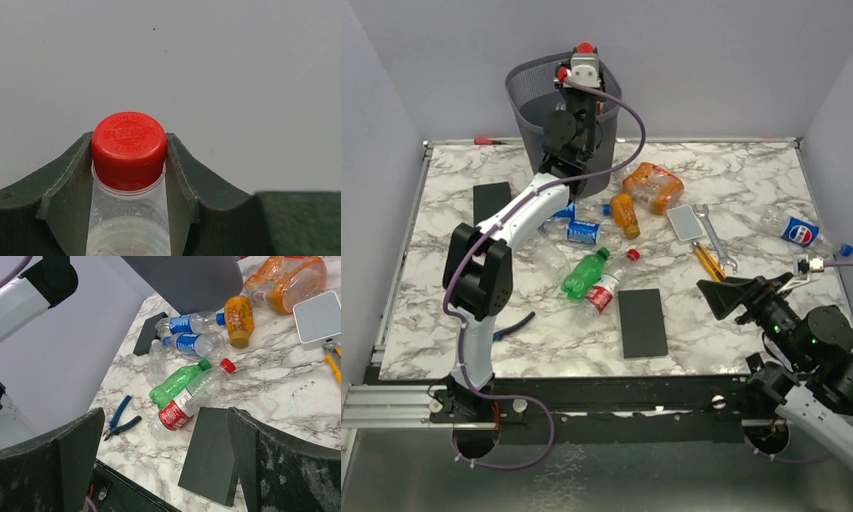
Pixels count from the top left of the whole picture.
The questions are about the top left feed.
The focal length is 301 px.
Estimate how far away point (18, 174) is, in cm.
40.0
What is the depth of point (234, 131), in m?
0.407
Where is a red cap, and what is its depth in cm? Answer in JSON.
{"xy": [128, 148], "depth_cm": 13.1}
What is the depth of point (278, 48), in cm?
37.4
